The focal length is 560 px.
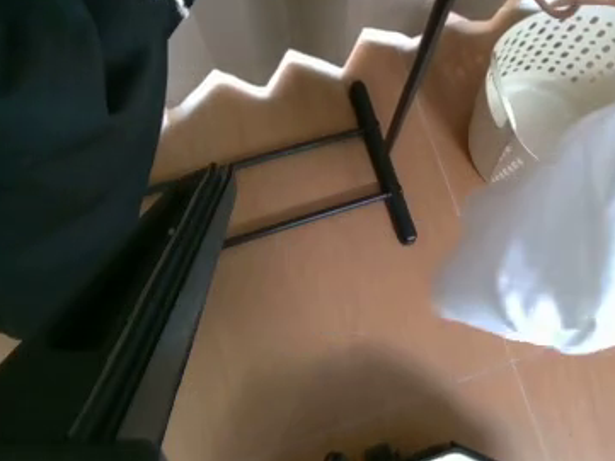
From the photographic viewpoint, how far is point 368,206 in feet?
4.346

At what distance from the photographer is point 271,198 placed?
4.369 ft

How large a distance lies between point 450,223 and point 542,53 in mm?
461

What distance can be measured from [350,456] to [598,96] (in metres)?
1.008

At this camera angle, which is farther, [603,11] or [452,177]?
[452,177]

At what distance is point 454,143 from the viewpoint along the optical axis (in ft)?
4.425

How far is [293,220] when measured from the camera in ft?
4.290

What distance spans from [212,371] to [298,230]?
0.359 metres

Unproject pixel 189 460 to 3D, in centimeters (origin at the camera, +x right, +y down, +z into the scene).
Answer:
(-23.2, 46.9, 120.2)

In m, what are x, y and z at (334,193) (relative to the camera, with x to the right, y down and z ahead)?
(0.070, -0.089, 1.331)

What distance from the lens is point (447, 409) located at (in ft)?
3.904

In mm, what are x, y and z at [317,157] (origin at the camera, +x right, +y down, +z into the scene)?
(29, -177, 1351)

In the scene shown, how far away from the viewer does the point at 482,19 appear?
1387mm

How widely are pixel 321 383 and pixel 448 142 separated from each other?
65.1 centimetres

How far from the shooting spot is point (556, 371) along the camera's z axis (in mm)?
1183

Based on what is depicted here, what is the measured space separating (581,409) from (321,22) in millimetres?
1028

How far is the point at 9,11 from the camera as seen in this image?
0.366 metres

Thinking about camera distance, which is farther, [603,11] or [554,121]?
[554,121]

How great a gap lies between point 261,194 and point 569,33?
791mm

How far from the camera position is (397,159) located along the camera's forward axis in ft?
4.414
